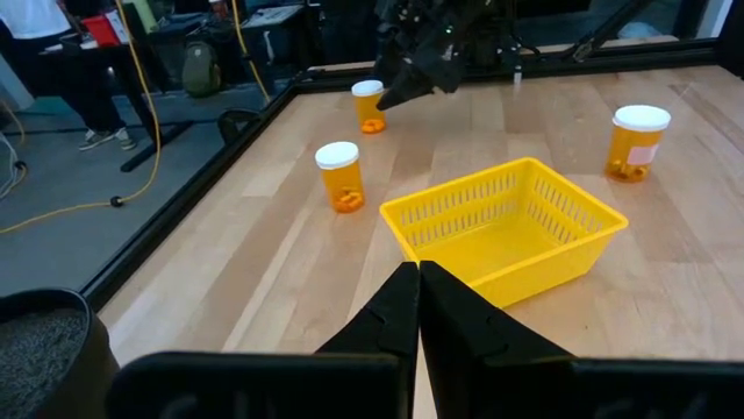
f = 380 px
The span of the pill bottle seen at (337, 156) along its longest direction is 74mm.
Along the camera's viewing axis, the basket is 355mm out.
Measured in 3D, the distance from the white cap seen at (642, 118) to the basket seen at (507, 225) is 164mm.
